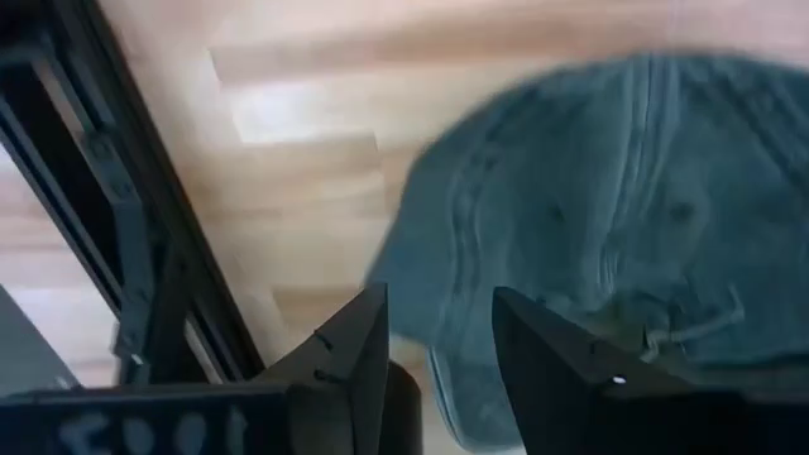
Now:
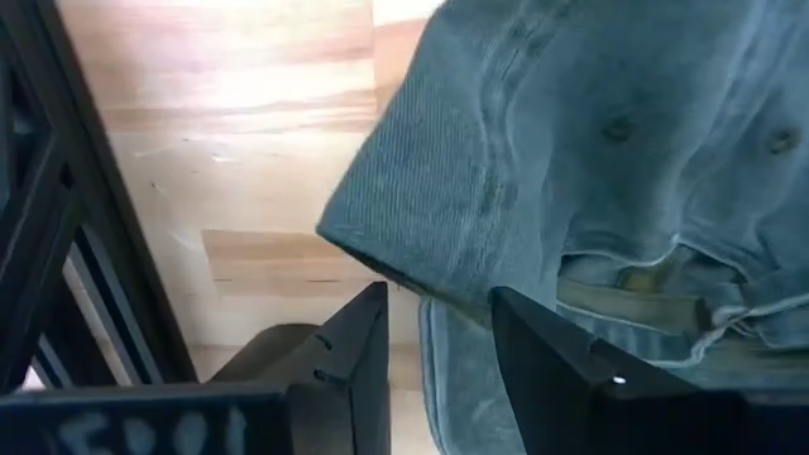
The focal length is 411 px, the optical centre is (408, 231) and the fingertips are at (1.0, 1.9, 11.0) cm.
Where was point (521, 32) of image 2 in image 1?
[478, 160]
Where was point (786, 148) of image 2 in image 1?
[685, 217]
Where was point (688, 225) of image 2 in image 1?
[624, 275]
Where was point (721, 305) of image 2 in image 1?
[653, 329]
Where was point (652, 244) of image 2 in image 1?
[589, 296]
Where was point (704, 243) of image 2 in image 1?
[642, 285]
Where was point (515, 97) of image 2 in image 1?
[480, 200]
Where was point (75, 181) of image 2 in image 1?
[185, 265]
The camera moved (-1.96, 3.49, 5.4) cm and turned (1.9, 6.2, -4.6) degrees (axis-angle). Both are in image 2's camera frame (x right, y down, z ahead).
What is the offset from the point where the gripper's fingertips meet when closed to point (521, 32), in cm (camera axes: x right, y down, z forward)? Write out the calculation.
Match in image 1: (478, 160)
Lens distortion: small
Without the rotation = (478, 160) rotated by (-1.9, -6.2, 4.6) degrees = (438, 179)
Parallax in y = 179 − 32 = 147 px
Pixels from centre = 179 − 231 = -52 px
Depth = (focal length × move down − pixels from centre × move ahead) ÷ parallax = (411 × 3.49 − (-52) × 5.4) ÷ 147 = (1434.39 − (-280.8)) ÷ 147 = 1715.19 ÷ 147 = 11.7 cm
Right of the camera = (x − centre x) × depth ÷ focal length = (521 − 408) × 11.7 ÷ 411 = 3.2 cm
Down from the camera = (y − centre y) × depth ÷ focal length = (32 − 231) × 11.7 ÷ 411 = -5.7 cm
Offset = (right, down, depth) − fingertips = (3.2, -5.7, 11.7) − (1.0, 1.9, 11.0) = (2.2, -7.6, 0.7) cm
If I closed now, would that point be between the fingertips? no
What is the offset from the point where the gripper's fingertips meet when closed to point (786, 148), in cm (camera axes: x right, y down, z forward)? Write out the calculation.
Match in image 1: (685, 217)
Lens distortion: small
Without the rotation = (685, 217) rotated by (-1.9, -6.2, 4.6) degrees = (624, 250)
Parallax in x = 624 − 786 = -162 px
Pixels from centre = 624 − 408 = 216 px
Depth = (focal length × move right − pixels from centre × move ahead) ÷ parallax = (411 × (-1.96) − 216 × 5.4) ÷ (-162) = (-805.56 − 1166.4) ÷ (-162) = -1971.96 ÷ (-162) = 12.2 cm
Right of the camera ≈ 11.4 cm
Down from the camera ≈ -2.5 cm
Offset = (right, down, depth) − fingertips = (11.4, -2.5, 12.2) − (1.0, 1.9, 11.0) = (10.4, -4.4, 1.2) cm
If I closed now, would that point be between the fingertips? no
